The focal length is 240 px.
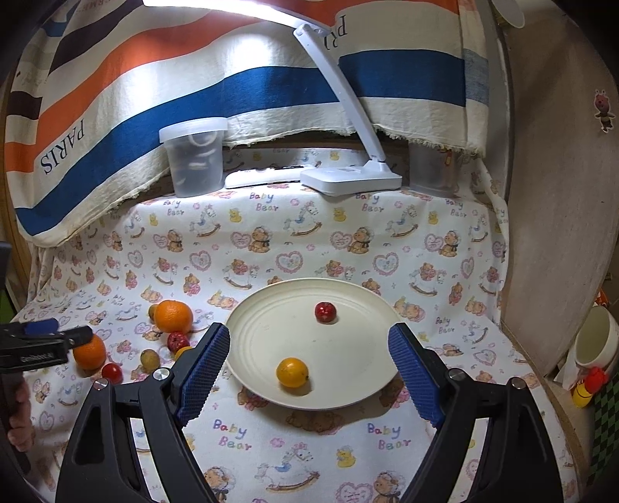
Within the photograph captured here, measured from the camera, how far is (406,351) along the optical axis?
88mm

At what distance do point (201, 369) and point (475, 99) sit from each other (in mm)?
310

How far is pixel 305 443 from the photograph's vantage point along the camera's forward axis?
14.8 cm

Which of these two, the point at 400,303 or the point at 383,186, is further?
the point at 400,303

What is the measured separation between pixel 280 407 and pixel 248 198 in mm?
236

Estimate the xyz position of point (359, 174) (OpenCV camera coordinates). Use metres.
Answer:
(0.063, -0.109, 0.282)

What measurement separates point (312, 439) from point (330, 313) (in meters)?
0.147

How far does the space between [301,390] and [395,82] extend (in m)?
0.335

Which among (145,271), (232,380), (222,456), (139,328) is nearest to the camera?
(222,456)

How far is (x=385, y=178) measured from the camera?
0.283m

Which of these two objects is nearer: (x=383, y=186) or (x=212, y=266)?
(x=383, y=186)

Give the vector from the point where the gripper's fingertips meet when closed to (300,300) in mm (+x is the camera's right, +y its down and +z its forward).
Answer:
(-13, 15, 179)

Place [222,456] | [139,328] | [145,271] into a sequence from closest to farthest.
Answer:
[222,456]
[139,328]
[145,271]

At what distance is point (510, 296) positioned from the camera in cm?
25.2

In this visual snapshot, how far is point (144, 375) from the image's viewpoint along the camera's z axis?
18.9cm

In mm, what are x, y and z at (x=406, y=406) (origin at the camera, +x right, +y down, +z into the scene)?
(87, 130, 170)

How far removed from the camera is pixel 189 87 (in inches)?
10.53

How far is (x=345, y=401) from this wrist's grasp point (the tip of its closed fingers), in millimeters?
90

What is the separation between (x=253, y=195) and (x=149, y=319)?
0.741ft

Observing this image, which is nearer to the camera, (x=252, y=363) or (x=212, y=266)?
(x=252, y=363)

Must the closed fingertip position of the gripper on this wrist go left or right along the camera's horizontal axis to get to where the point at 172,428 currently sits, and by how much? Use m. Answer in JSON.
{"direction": "left", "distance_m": 0.038}

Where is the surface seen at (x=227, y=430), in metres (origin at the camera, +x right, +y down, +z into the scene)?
(-0.069, 0.142, 0.153)

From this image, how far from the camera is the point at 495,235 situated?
0.280 m

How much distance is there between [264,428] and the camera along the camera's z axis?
0.522ft

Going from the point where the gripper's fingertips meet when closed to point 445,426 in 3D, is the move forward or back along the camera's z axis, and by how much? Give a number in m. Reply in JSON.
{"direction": "back", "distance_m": 0.083}

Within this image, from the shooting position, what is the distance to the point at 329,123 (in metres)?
0.333

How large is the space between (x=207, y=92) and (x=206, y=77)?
2.8 cm
